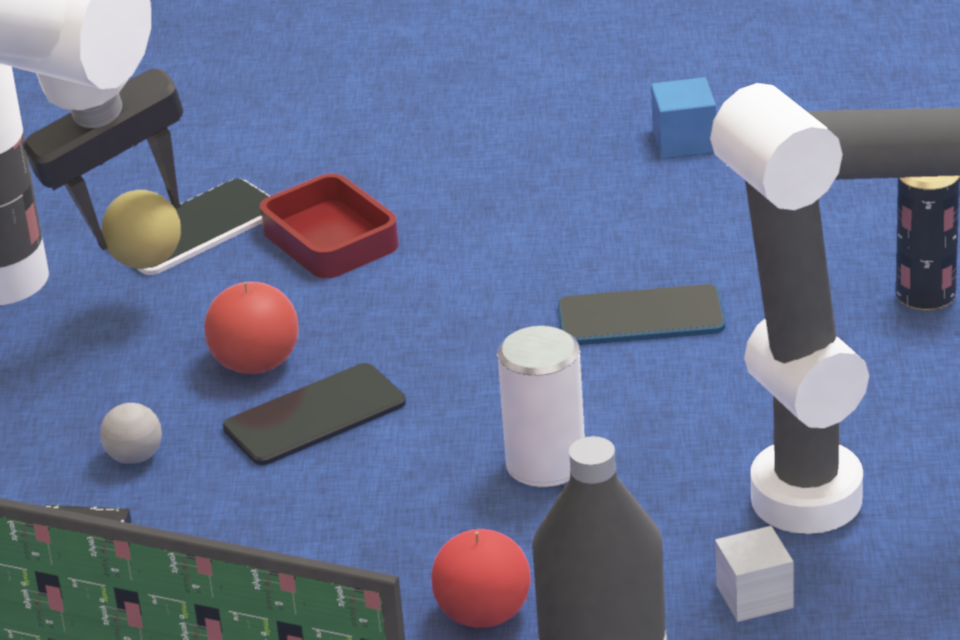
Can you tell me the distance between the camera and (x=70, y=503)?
2.422 m

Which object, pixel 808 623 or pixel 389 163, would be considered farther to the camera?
pixel 389 163

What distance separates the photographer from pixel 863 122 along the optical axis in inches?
84.82

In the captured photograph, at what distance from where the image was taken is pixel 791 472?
2313 millimetres

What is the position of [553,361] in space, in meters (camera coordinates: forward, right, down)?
(2.333, 0.059, 0.033)

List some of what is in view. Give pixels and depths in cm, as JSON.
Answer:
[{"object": "tray", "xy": [329, 225], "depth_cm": 274.1}, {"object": "phone", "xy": [313, 413], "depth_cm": 248.9}]

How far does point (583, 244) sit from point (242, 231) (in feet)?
1.061

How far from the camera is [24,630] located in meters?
1.826

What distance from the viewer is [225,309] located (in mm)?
2518

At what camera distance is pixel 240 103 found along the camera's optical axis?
294.6cm

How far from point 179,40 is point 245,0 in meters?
0.102

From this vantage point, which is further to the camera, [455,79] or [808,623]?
[455,79]

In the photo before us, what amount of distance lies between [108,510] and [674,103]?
73.8 centimetres

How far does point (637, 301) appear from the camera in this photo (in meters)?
2.595

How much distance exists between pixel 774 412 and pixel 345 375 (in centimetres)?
41.8

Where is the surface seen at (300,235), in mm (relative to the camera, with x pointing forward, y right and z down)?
(2682, -165, -78)

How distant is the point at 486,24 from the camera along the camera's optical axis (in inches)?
119.94
